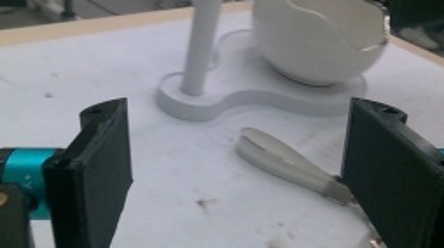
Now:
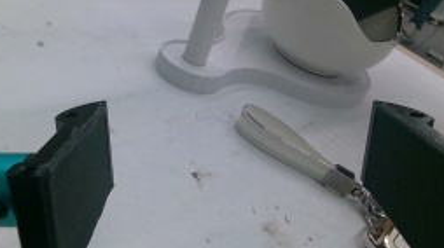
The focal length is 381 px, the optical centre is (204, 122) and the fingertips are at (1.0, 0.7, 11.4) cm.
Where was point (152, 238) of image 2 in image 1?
out of view
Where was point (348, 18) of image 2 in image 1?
[331, 30]
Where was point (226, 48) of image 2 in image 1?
[222, 72]
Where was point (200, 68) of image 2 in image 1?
[197, 98]
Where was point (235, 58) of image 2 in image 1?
[231, 82]
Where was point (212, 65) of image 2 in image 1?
[208, 93]
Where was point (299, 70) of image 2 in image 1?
[295, 84]
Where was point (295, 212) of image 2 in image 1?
[299, 227]
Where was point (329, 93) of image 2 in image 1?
[326, 103]
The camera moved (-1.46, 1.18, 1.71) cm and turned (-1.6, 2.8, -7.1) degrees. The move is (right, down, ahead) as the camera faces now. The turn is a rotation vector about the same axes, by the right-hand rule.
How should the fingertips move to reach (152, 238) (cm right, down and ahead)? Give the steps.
Match in image 1: out of view, so can't triangulate
Depth by eye ≈ 18.2 cm
Right of the camera = (x - centre x) × depth / focal length = (152 - 204) × 18.2 / 381 = -2.5 cm
Down from the camera = (y - centre y) × depth / focal length = (238 - 122) × 18.2 / 381 = 5.5 cm
From the fingertips = (right, down, depth) - fingertips = (-2.5, 5.5, 18.2) - (1.0, 0.7, 11.4) = (-3.5, 4.8, 6.8) cm
Is that point where the fingertips would close? no
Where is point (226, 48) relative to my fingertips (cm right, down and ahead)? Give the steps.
Match in image 1: (222, 72)
Lens distortion: small
Without the rotation = (222, 72) rotated by (1.6, -2.8, 7.1) degrees = (210, 63)
Disparity in x = 210 - 226 = -16 px
Pixels from centre = 210 - 204 = 6 px
Depth = (focal length × move right - pixels from centre × move ahead) / disparity = (381 × (-1.46) - 6 × 1.71) / (-16) = (-556.26 - 10.26) / (-16) = -566.52 / (-16) = 35.4 cm
Right of the camera = (x - centre x) × depth / focal length = (226 - 204) × 35.4 / 381 = 2.0 cm
Down from the camera = (y - centre y) × depth / focal length = (48 - 122) × 35.4 / 381 = -6.9 cm
From the fingertips = (right, down, depth) - fingertips = (2.0, -6.9, 35.4) - (1.0, 0.7, 11.4) = (1.0, -7.6, 24.0) cm
Is that point where the fingertips would close? no
